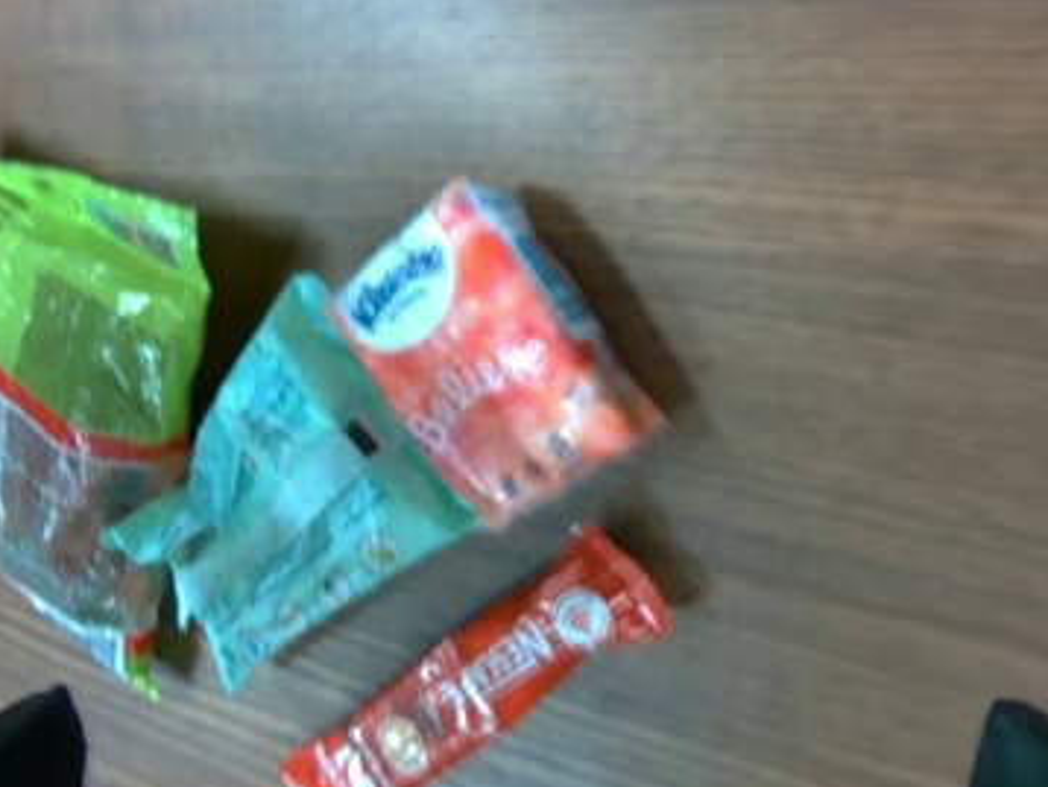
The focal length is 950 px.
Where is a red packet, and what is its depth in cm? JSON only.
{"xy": [584, 612], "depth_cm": 23.4}
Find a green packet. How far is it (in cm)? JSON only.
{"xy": [311, 510], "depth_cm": 24.9}
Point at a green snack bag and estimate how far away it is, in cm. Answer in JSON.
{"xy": [51, 329], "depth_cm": 29.4}
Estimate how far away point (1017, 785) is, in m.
0.086
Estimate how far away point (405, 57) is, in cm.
25.2
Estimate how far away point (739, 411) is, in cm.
22.4
